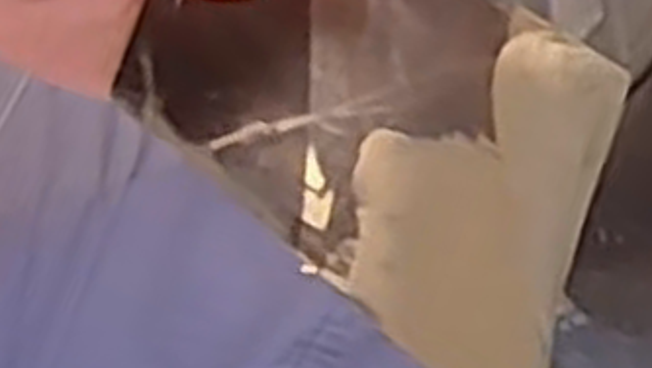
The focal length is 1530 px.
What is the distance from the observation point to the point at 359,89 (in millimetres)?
282

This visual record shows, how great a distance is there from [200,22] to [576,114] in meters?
0.10

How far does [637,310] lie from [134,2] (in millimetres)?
374

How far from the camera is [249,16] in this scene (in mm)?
303

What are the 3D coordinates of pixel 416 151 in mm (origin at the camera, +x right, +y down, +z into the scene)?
(16, -6, 274)

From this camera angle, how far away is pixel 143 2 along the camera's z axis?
0.33 m

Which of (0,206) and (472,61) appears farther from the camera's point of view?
(0,206)

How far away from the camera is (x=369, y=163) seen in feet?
0.93

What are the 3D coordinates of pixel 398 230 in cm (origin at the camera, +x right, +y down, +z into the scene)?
(1.3, 0.8, 28.4)

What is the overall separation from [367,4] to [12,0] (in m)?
0.10

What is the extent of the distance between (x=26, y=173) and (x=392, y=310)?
31.4cm

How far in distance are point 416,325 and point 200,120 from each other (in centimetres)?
6.8

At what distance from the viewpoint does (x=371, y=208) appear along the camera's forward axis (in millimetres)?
287

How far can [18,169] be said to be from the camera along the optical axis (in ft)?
1.90

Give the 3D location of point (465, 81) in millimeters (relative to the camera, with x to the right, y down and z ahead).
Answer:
(24, -17, 260)

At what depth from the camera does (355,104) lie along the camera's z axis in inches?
11.16

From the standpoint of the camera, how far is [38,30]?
1.140 ft

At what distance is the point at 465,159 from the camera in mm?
266

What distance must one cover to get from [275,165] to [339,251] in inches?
0.92
